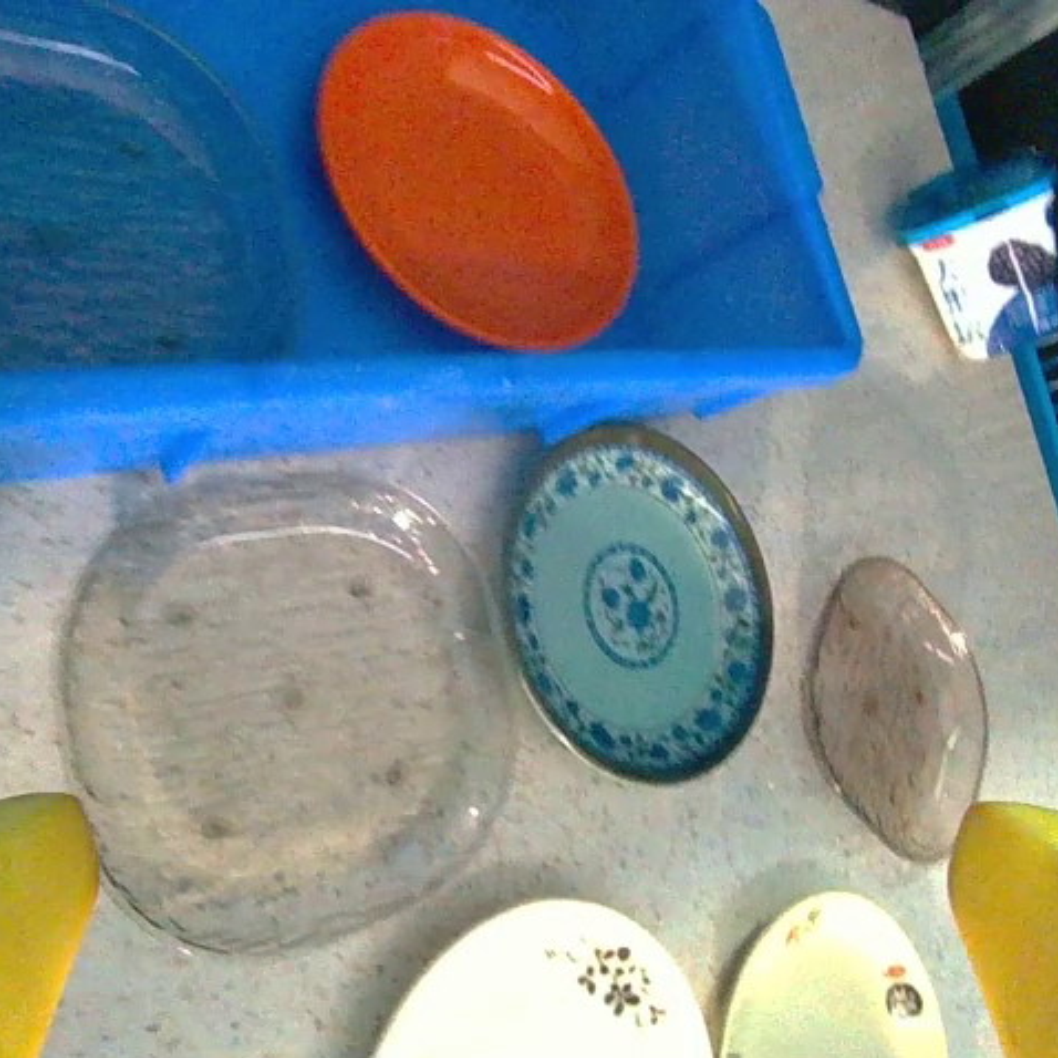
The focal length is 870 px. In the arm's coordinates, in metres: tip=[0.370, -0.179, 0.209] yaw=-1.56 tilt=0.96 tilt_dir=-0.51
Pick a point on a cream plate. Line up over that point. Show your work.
Cream plate: at (558, 979)
Going straight down, the gripper lands at: (127, 820)
Offset right in the image ≈ 0.154 m
Offset up in the image ≈ -0.055 m
Image right, in the arm's axes = (cos(yaw), sin(yaw)) = (cos(-1.56), sin(-1.56)) = (0.011, -1.000)
Image up, in the arm's axes = (-sin(yaw), cos(yaw)) = (1.000, 0.011)
Move = offset right × image right + offset up × image up = 0.154 × (0.011, -1.000) + (-0.055) × (1.000, 0.011) = (-0.053, -0.155) m
New position = tip + move = (0.370, -0.179) + (-0.053, -0.155) = (0.317, -0.334) m
Length of the move = √((-0.053)² + (-0.155)²) = 0.164 m
Lined up before the move (within 0.02 m)? 0.164 ≥ 0.02, so no
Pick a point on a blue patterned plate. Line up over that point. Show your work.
Blue patterned plate: at (636, 581)
Going straight down, the gripper lands at: (127, 820)
Offset right in the image ≈ 0.194 m
Offset up in the image ≈ 0.100 m
Image right, in the arm's axes = (cos(yaw), sin(yaw)) = (cos(-1.56), sin(-1.56)) = (0.011, -1.000)
Image up, in the arm's axes = (-sin(yaw), cos(yaw)) = (1.000, 0.011)
Move = offset right × image right + offset up × image up = 0.194 × (0.011, -1.000) + 0.100 × (1.000, 0.011) = (0.102, -0.193) m
New position = tip + move = (0.370, -0.179) + (0.102, -0.193) = (0.472, -0.372) m
Length of the move = √(0.102² + (-0.193)²) = 0.218 m
Lined up before the move (within 0.02 m)? 0.218 ≥ 0.02, so no
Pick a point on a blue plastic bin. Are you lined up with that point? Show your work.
Blue plastic bin: at (735, 315)
Going straight down, the gripper lands at: (127, 820)
Offset right in the image ≈ 0.209 m
Offset up in the image ≈ 0.211 m
Image right, in the arm's axes = (cos(yaw), sin(yaw)) = (cos(-1.56), sin(-1.56)) = (0.011, -1.000)
Image up, in the arm's axes = (-sin(yaw), cos(yaw)) = (1.000, 0.011)
Move = offset right × image right + offset up × image up = 0.209 × (0.011, -1.000) + 0.211 × (1.000, 0.011) = (0.213, -0.207) m
New position = tip + move = (0.370, -0.179) + (0.213, -0.207) = (0.583, -0.386) m
Length of the move = √(0.213² + (-0.207)²) = 0.297 m
Lined up (within 0.02 m)? 0.297 ≥ 0.02, so no
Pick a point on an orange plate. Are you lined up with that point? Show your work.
Orange plate: at (479, 182)
Going straight down, the gripper lands at: (127, 820)
Offset right in the image ≈ 0.102 m
Offset up in the image ≈ 0.258 m
Image right, in the arm's axes = (cos(yaw), sin(yaw)) = (cos(-1.56), sin(-1.56)) = (0.011, -1.000)
Image up, in the arm's axes = (-sin(yaw), cos(yaw)) = (1.000, 0.011)
Move = offset right × image right + offset up × image up = 0.102 × (0.011, -1.000) + 0.258 × (1.000, 0.011) = (0.259, -0.099) m
New position = tip + move = (0.370, -0.179) + (0.259, -0.099) = (0.629, -0.278) m
Length of the move = √(0.259² + (-0.099)²) = 0.277 m
Lined up (within 0.02 m)? 0.277 ≥ 0.02, so no
